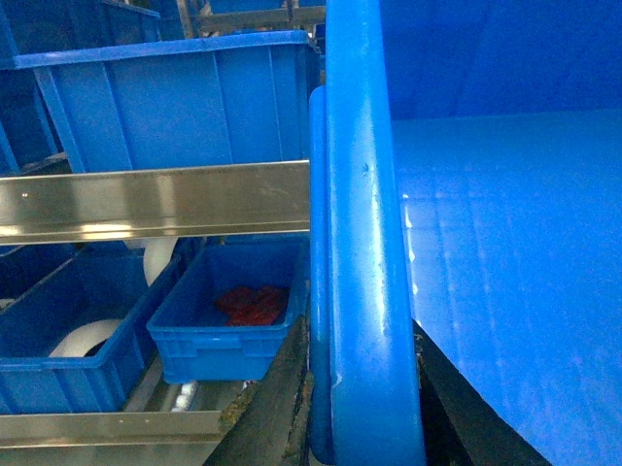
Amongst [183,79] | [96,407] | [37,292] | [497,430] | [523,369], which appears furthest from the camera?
[37,292]

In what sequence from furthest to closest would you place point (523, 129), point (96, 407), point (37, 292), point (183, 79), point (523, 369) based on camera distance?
point (37, 292) → point (96, 407) → point (183, 79) → point (523, 129) → point (523, 369)

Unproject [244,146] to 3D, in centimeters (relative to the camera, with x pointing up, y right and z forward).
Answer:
(12.5, -9.9, 51.3)

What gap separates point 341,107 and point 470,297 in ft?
0.57

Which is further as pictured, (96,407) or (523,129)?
(96,407)

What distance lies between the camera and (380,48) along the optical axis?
4.26 inches

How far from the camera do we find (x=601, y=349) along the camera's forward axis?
0.22 m

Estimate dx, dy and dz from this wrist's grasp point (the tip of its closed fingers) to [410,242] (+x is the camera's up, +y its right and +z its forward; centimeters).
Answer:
(2.3, 4.8, 15.1)

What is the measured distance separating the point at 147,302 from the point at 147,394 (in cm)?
20.6

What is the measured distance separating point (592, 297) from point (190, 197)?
43.5 centimetres

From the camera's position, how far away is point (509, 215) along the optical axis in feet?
0.85

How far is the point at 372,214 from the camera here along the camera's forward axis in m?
0.09

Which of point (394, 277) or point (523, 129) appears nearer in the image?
point (394, 277)

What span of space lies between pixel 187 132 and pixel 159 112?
0.04m

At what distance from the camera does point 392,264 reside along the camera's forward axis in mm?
83

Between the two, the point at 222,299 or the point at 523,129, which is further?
the point at 222,299

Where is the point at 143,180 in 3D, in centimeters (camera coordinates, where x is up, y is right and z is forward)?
(7.9, -22.5, 49.8)

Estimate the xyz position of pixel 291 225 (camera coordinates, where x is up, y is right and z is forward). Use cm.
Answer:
(2.1, -3.9, 51.1)

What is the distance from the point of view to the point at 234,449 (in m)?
0.06

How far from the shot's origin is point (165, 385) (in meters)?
0.93

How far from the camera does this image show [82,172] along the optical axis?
1.771ft

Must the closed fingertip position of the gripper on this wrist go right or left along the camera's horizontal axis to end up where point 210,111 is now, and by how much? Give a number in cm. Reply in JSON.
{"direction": "left", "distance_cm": 14.5}

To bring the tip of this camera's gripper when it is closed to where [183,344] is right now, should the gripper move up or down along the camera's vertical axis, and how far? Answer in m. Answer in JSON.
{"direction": "down", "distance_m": 0.197}

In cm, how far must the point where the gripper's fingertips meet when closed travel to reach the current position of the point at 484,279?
16.7

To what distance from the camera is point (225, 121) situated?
0.49 m

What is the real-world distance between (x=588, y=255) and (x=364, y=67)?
219 mm

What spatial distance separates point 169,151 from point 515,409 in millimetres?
482
